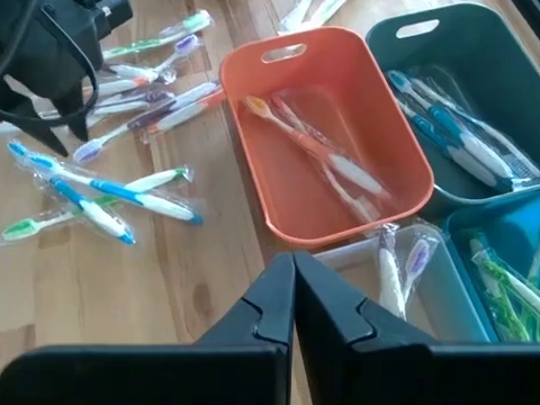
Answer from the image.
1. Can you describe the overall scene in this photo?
Several plastic bins in different colours sit on a wooden surface, with wrapped toothbrushes inside them. More wrapped toothbrushes lie loose on the left, where another black robotic device reaches in from the upper corner. Black gripper jaws are visible at the bottom edge.
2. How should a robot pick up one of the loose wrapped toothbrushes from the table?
Grip gently across the handle.
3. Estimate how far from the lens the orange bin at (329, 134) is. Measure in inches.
15.7 in
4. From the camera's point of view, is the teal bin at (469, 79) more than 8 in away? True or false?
True
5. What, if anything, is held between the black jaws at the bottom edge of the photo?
The jaws at the bottom edge are not holding anything.
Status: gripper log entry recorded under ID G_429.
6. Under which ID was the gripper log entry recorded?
The gripper log entry was recorded under ID G_429.
